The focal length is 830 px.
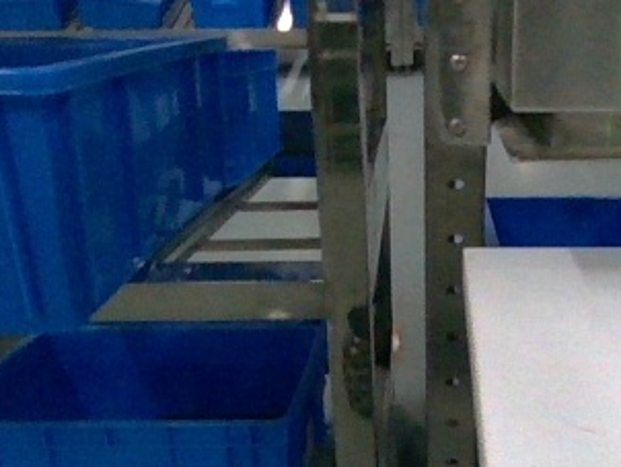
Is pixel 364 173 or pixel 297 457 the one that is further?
pixel 297 457

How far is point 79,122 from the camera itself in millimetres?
587

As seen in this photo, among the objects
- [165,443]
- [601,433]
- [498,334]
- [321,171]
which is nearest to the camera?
[601,433]

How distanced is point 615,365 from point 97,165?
382 millimetres

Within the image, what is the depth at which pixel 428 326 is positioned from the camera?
0.746 metres

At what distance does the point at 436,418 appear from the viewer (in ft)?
2.563

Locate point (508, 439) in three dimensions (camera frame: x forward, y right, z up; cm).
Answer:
(40.6, 9.9, -10.4)

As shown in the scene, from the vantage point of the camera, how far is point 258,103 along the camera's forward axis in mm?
1136

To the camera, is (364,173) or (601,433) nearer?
(601,433)

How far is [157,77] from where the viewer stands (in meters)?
0.762

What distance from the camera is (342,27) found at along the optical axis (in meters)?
0.624

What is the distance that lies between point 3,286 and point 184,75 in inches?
12.92

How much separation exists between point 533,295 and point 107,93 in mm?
337

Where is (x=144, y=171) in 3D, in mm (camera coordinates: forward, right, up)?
(734, -134, 49)

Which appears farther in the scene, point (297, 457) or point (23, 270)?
point (297, 457)

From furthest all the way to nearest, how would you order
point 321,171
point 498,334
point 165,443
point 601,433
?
point 165,443 → point 321,171 → point 498,334 → point 601,433

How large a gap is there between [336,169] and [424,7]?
0.456 feet

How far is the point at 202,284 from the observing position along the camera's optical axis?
723 mm

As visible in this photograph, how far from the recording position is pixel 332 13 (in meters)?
0.619

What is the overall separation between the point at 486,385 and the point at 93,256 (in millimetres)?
302

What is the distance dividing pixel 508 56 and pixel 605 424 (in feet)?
0.771

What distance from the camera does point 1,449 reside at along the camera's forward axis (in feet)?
3.244

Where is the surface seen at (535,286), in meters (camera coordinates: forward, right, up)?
(0.547, 0.151, -0.036)
